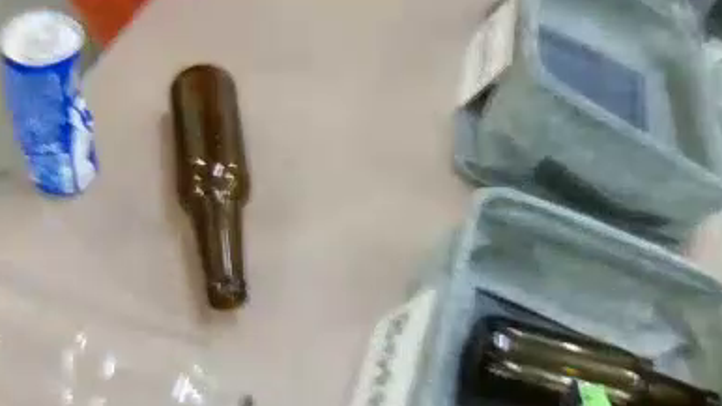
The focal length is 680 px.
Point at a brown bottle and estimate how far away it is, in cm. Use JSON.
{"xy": [212, 156], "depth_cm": 45.0}
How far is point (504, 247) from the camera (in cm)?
48.7
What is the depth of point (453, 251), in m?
0.421
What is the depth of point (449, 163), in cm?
56.0
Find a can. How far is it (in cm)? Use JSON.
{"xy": [40, 43], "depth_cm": 36.9}
